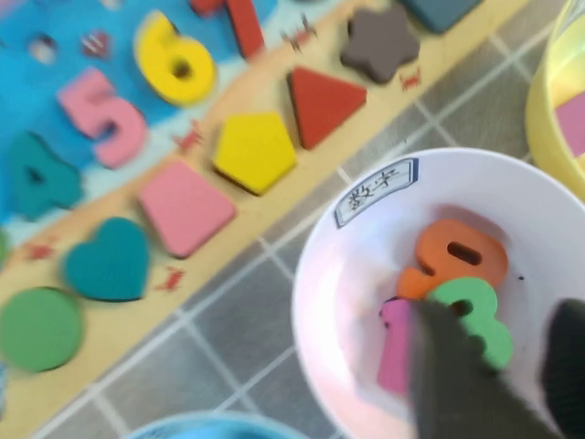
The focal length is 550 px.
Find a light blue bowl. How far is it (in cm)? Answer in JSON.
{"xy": [197, 425], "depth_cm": 20.5}
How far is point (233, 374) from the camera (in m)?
0.236
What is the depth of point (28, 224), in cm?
24.2
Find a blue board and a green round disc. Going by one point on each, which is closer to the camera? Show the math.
Blue board: at (31, 82), depth ≈ 25.3 cm
Green round disc: at (41, 325), depth ≈ 22.9 cm
Compare the depths: 22.9 < 25.3
Closer to the camera: green round disc
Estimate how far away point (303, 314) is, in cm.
20.4
